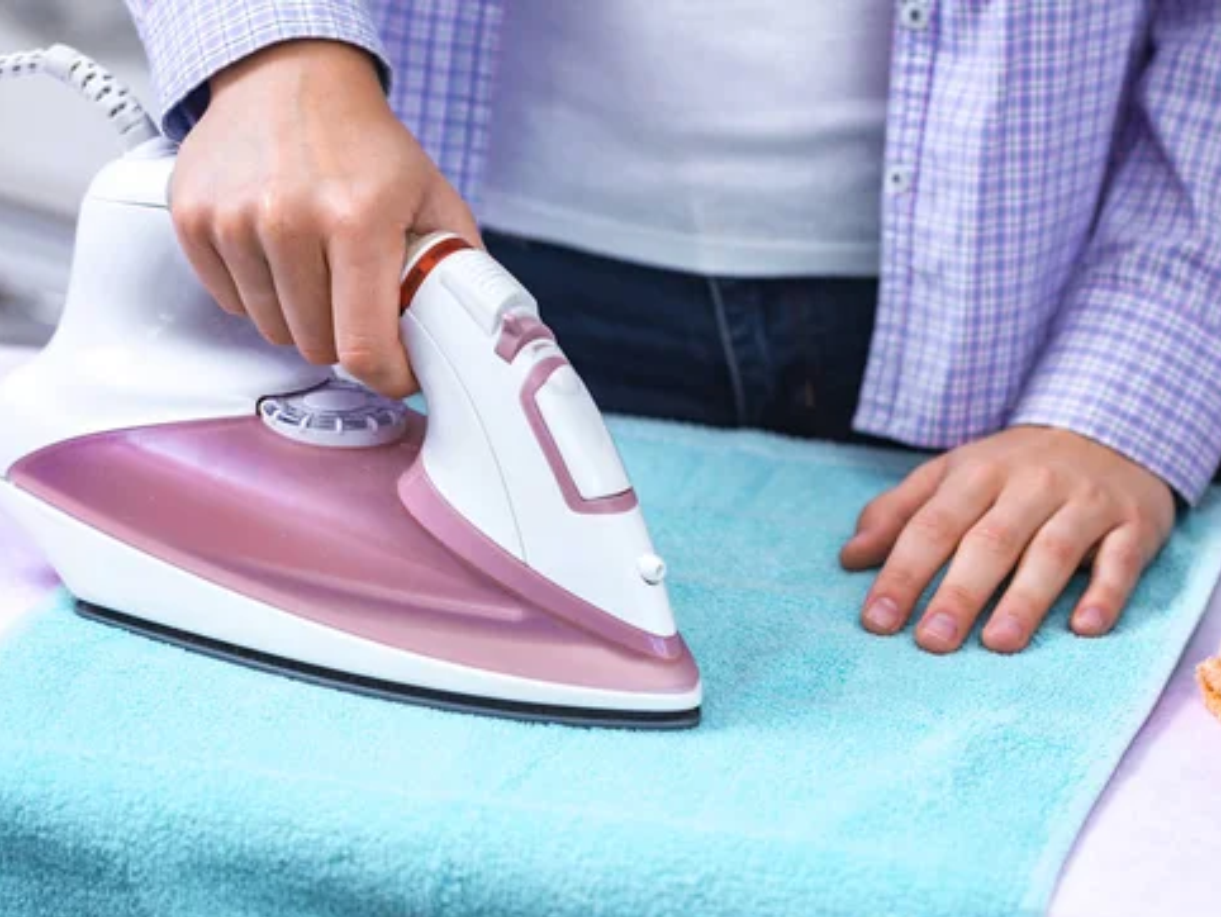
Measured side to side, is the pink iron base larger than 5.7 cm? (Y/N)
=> Y
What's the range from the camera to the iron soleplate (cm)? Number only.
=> 88.0
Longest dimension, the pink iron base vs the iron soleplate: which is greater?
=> pink iron base
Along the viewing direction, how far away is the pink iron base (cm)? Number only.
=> 89.4
